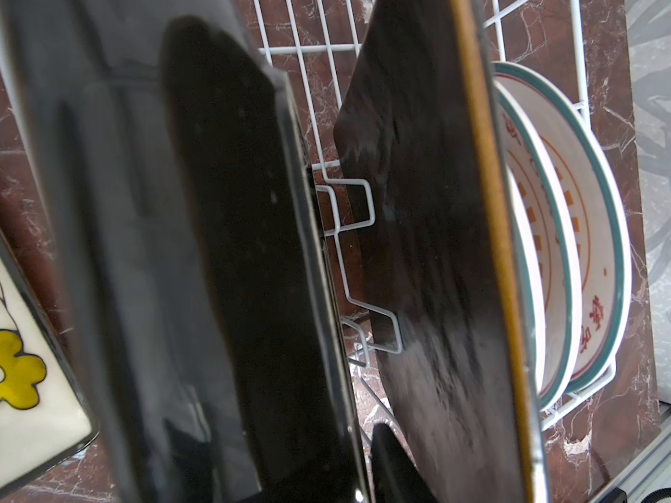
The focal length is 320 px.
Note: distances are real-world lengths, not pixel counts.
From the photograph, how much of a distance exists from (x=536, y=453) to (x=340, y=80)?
0.925 feet

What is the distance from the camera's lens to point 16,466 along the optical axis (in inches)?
6.90

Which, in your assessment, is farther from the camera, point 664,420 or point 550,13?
point 664,420

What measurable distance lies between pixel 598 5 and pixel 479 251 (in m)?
0.59

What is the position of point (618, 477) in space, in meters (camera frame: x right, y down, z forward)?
(0.423, 0.319, 0.509)

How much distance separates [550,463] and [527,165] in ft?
1.53

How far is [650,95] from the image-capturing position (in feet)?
1.80

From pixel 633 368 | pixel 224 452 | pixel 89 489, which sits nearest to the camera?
pixel 224 452

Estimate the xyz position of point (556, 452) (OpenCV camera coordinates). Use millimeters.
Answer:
(288, 247, 439)

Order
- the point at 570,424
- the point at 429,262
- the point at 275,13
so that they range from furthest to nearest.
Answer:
1. the point at 570,424
2. the point at 275,13
3. the point at 429,262

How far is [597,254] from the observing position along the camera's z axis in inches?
5.53

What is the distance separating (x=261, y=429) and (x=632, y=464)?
28.38 inches

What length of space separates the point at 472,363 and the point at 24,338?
23.8cm

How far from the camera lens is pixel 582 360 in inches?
6.33

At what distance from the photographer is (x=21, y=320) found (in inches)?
6.93

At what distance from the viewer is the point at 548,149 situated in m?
0.15

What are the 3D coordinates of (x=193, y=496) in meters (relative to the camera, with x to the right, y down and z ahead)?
(-0.025, 0.041, 0.055)

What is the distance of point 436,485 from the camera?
157 millimetres

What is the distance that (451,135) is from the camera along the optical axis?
0.227ft

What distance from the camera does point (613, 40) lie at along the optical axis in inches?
18.87

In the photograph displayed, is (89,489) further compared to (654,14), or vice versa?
(654,14)

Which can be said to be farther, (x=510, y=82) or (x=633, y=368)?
(x=633, y=368)

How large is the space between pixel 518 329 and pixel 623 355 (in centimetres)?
60.9
